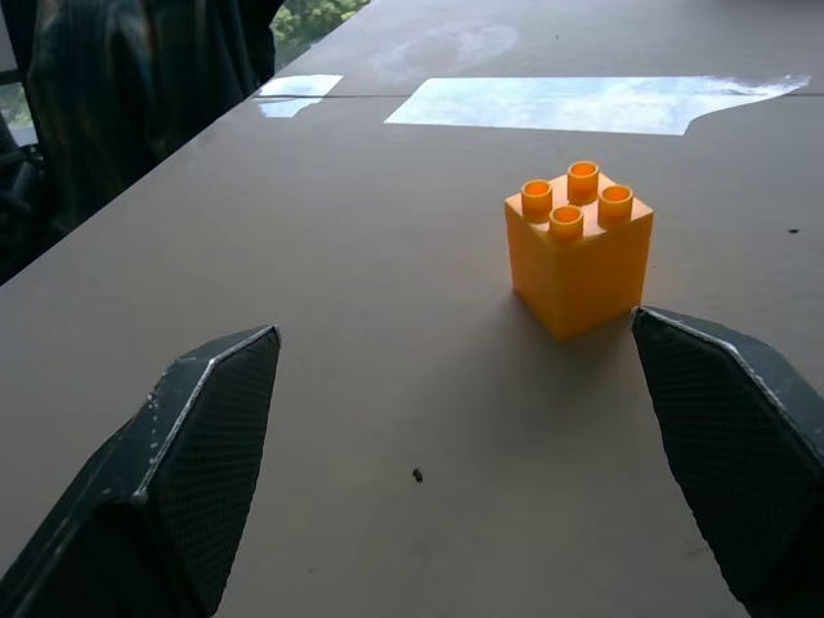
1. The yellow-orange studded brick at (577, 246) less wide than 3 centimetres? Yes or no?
No.
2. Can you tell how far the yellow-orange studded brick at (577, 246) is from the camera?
15.7 centimetres.
